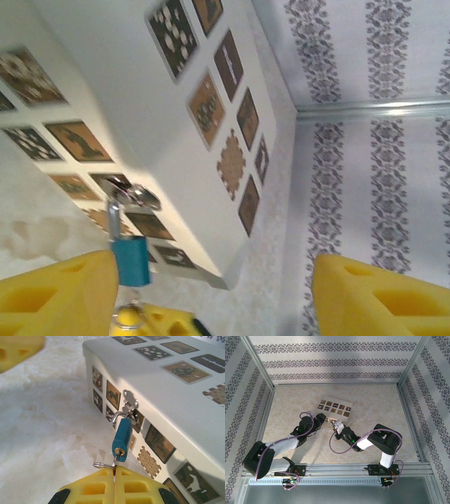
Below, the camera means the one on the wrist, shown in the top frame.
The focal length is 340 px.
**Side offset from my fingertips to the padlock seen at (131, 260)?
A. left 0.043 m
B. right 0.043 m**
A. left 0.043 m

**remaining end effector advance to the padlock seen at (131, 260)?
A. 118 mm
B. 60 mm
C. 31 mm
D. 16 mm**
B. 60 mm

